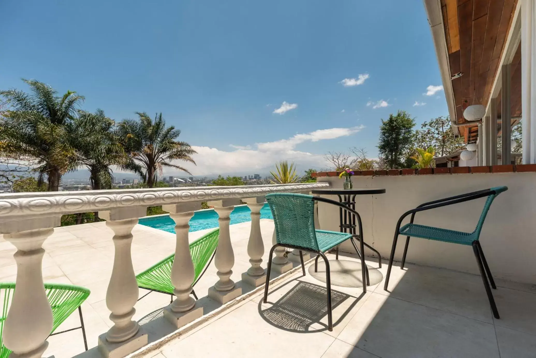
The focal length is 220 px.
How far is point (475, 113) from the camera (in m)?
3.97
